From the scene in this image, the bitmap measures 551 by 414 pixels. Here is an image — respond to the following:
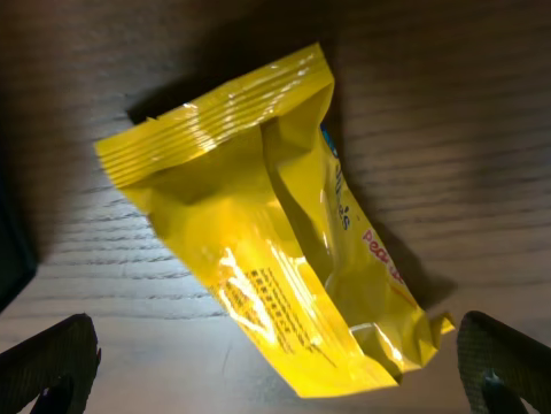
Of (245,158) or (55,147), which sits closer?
(245,158)

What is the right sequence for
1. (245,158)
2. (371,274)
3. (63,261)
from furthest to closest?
(63,261) → (371,274) → (245,158)

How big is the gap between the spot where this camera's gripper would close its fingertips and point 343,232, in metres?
0.037

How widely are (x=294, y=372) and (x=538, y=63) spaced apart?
111 millimetres

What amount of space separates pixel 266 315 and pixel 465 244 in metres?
0.072

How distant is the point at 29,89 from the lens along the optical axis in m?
0.107

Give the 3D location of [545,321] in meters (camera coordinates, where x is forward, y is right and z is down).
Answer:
(0.139, 0.101, 0.043)

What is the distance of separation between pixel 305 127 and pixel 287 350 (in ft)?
0.205

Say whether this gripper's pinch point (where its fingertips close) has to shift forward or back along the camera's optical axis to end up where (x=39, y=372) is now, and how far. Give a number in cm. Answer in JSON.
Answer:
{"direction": "back", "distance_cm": 2.4}

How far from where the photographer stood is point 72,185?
121 millimetres

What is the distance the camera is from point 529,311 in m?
0.137

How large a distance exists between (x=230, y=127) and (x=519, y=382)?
0.265ft

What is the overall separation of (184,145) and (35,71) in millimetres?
53

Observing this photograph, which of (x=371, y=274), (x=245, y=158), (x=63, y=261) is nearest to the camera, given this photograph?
(x=245, y=158)

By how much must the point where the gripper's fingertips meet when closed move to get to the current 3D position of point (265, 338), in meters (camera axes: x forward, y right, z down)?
(0.011, -0.001, 0.003)

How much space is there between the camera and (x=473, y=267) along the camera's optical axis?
12.9 cm

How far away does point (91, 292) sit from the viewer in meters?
0.141

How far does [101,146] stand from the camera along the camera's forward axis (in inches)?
3.85

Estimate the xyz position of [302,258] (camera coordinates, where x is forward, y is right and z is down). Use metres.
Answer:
(0.090, 0.007, 0.012)

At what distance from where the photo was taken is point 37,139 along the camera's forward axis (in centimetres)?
11.4

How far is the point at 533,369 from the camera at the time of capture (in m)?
0.069

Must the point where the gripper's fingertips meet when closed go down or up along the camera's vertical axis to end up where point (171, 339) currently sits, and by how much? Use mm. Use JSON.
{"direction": "down", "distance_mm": 20}

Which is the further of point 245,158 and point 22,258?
point 22,258

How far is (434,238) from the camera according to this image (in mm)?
125

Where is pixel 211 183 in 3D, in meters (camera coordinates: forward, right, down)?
(0.092, -0.016, -0.006)

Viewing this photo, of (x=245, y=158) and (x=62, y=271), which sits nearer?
(x=245, y=158)

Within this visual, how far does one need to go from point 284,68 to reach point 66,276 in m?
0.113
